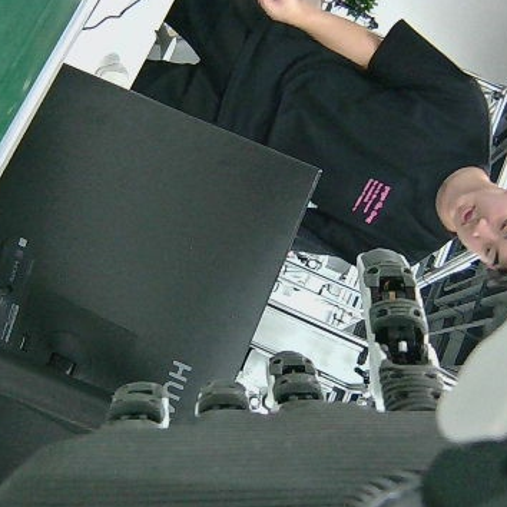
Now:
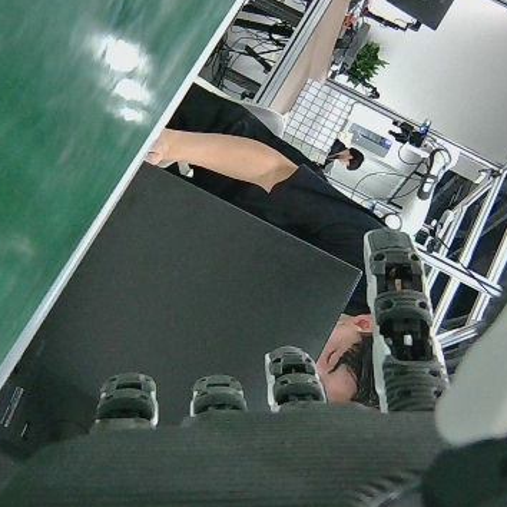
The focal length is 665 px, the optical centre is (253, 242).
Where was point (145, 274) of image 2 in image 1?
[120, 189]
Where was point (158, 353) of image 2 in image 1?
[139, 261]
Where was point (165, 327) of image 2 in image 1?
[143, 237]
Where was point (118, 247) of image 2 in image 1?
[93, 165]
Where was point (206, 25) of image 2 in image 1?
out of view
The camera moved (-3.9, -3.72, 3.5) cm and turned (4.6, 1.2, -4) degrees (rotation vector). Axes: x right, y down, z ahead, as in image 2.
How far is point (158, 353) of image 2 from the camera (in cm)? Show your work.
Match in image 1: (139, 261)
Lens distortion: small
Corrected for the turn = (139, 261) rotated by (-4.6, -1.2, 4) degrees = (121, 306)
Shift in y = 306 - 353 = -47 px
Pixels from centre = 306 - 242 = 64 px
Depth = (focal length × move down - pixels from centre × move ahead) / shift = (665 × (-3.72) - 64 × 3.5) / (-47) = (-2473.8 - 224) / (-47) = -2697.8 / (-47) = 57.4 cm
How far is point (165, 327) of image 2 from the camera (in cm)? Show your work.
Match in image 1: (143, 237)
Lens distortion: small
Corrected for the turn = (143, 237) rotated by (-4.6, -1.2, 4) degrees = (127, 282)
Shift in y = 282 - 327 = -45 px
Pixels from centre = 282 - 242 = 40 px
Depth = (focal length × move down - pixels from centre × move ahead) / shift = (665 × (-3.72) - 40 × 3.5) / (-45) = (-2473.8 - 140) / (-45) = -2613.8 / (-45) = 58.1 cm
